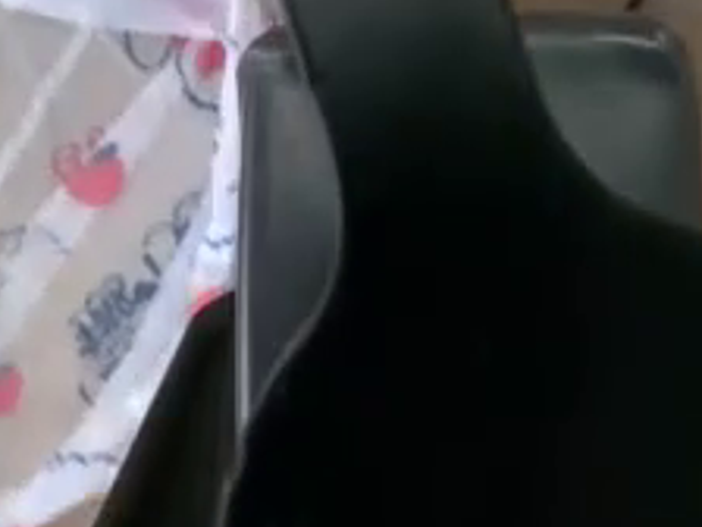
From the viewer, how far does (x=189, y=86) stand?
0.443 meters

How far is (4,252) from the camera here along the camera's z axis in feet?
1.466

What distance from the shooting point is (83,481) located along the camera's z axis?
0.381m

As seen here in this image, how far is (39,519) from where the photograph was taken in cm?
37.4
